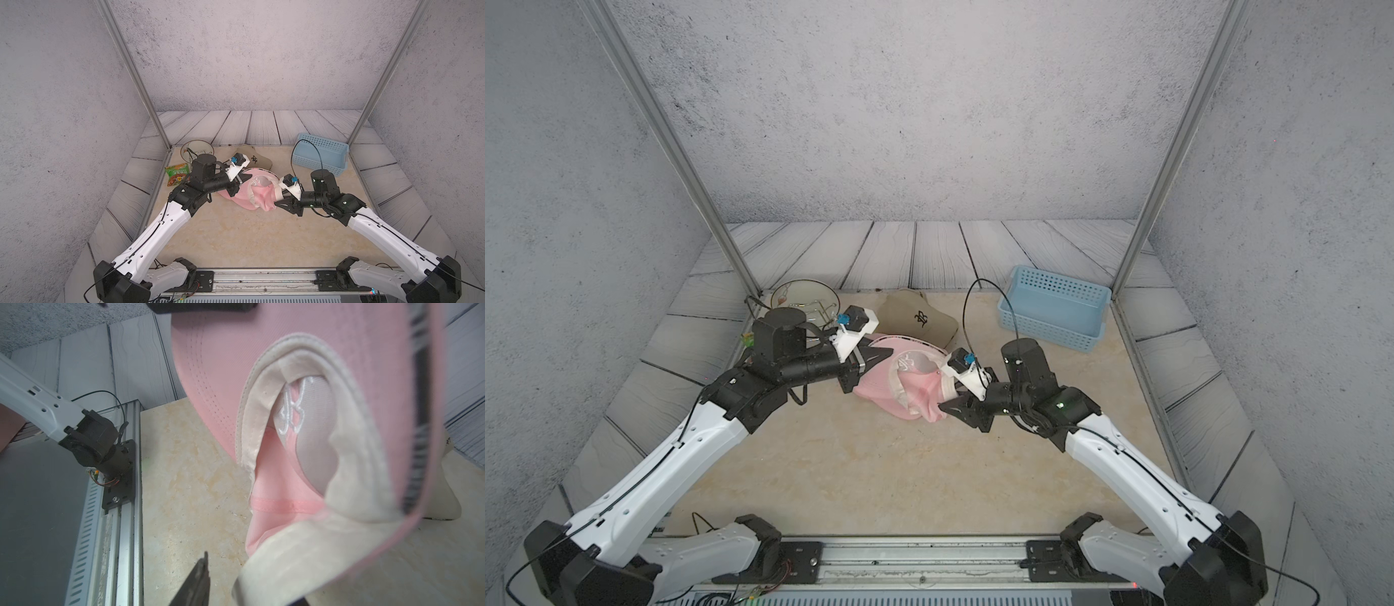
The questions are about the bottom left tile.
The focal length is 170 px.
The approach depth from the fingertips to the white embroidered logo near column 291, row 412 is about 4.7 centimeters.
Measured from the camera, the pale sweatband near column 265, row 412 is 12.8 centimeters away.
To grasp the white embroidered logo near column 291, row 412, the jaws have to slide right.
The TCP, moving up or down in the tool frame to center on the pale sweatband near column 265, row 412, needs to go 6.3 centimeters up.
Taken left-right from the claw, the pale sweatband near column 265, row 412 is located 1.8 centimeters to the right.
